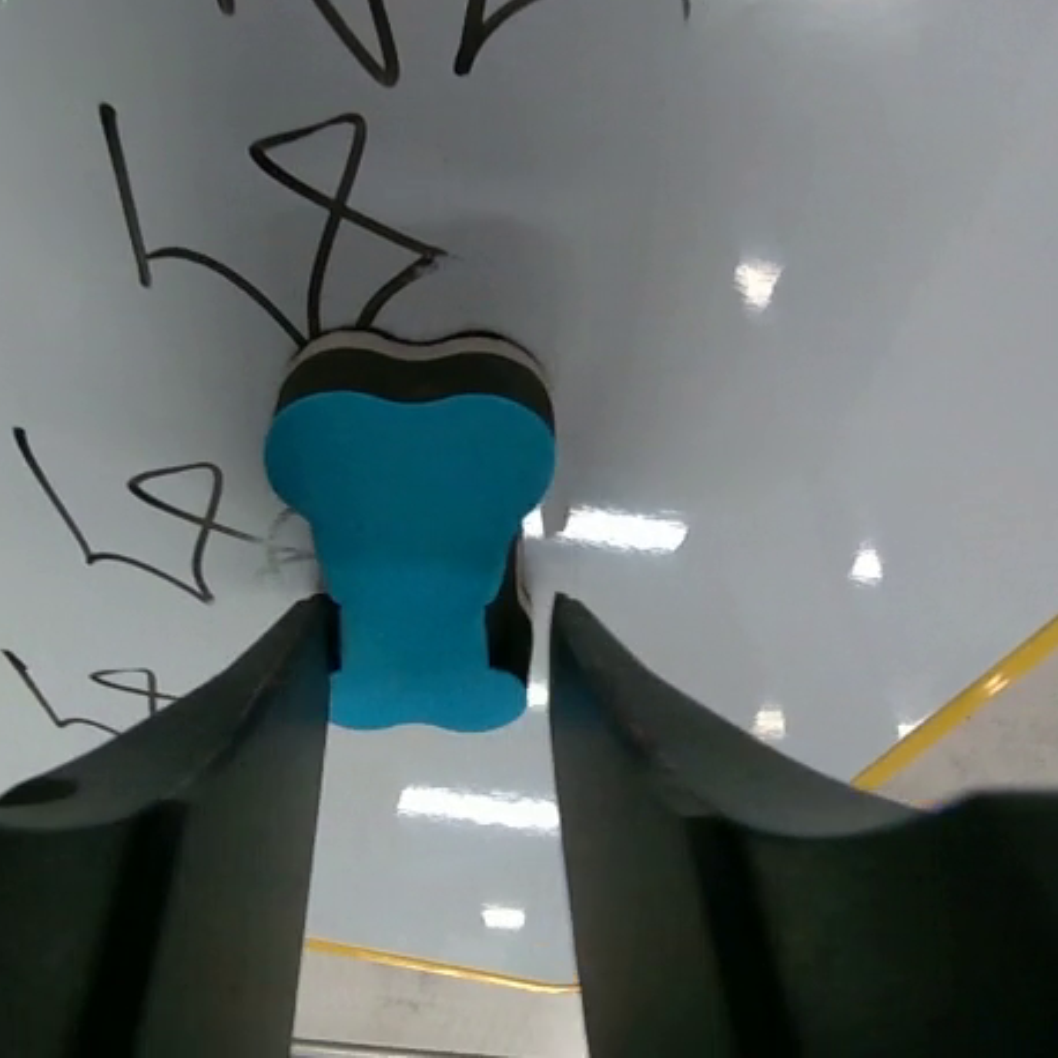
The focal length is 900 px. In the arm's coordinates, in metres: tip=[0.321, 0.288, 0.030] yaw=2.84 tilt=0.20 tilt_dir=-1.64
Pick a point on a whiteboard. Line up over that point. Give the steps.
Whiteboard: at (821, 220)
Spot straight below the gripper: (437, 622)
Offset right in the picture ≈ 0.051 m
Offset up in the picture ≈ 0.063 m
Picture right, in the arm's axes = (cos(yaw), sin(yaw)) = (cos(2.84), sin(2.84)) = (-0.955, 0.297)
Picture up, in the arm's axes = (-sin(yaw), cos(yaw)) = (-0.297, -0.955)
Move = offset right × picture right + offset up × picture up = 0.051 × (-0.955, 0.297) + 0.063 × (-0.297, -0.955) = (-0.067, -0.045) m
Goal = tip + move = (0.321, 0.288) + (-0.067, -0.045) = (0.254, 0.243) m
Length of the move = √((-0.067)² + (-0.045)²) = 0.081 m
Lined up before the move (within 0.02 m)? 0.081 ≥ 0.02, so no
